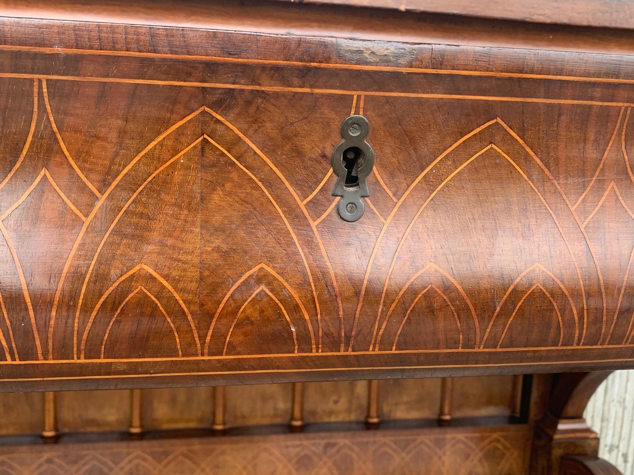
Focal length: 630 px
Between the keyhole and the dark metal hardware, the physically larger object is the dark metal hardware.
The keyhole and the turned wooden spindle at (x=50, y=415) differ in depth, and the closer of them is the keyhole.
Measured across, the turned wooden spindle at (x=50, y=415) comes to 1 cm.
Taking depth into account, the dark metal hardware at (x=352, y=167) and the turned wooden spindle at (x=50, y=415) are 30 cm apart.
